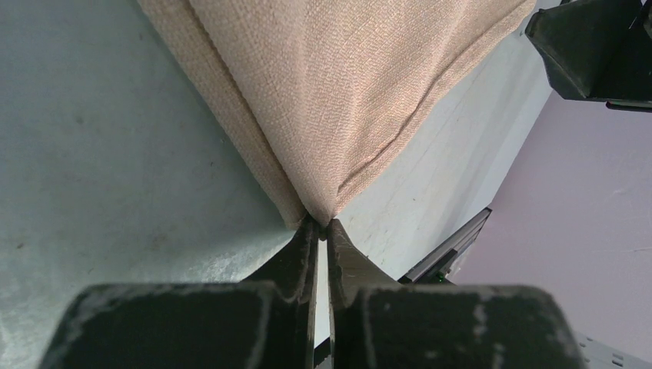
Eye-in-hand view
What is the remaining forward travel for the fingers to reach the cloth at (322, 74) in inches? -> 0.4
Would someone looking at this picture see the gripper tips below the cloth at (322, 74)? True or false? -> True
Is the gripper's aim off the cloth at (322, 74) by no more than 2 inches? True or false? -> False
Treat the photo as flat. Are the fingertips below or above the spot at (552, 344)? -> Above
